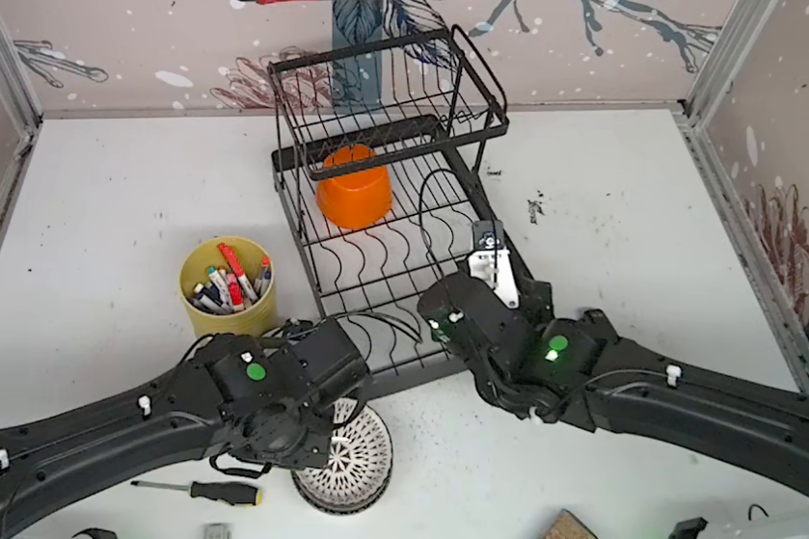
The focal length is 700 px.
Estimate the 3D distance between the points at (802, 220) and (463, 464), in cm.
61.0
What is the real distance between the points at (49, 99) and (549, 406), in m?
1.02
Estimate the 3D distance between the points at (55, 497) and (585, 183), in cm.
92.4
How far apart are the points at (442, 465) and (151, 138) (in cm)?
70.6
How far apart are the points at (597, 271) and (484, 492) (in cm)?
37.3
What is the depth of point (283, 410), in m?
0.55
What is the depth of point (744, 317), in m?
0.98
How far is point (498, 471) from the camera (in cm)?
85.8
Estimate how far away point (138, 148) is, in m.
1.20
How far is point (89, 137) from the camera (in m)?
1.23
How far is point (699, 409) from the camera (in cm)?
50.6
